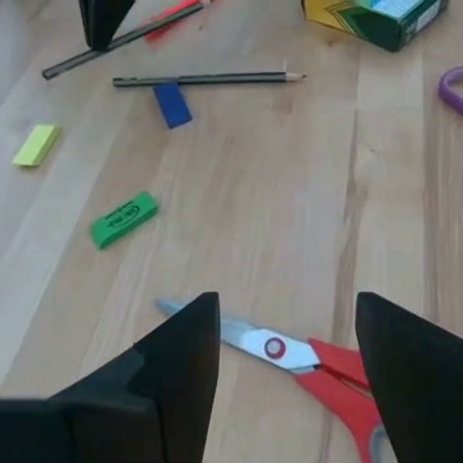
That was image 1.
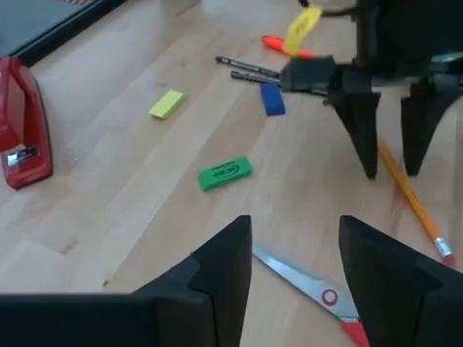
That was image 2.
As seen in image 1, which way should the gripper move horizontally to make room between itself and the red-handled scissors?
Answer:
Left
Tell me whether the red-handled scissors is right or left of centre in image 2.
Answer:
Right
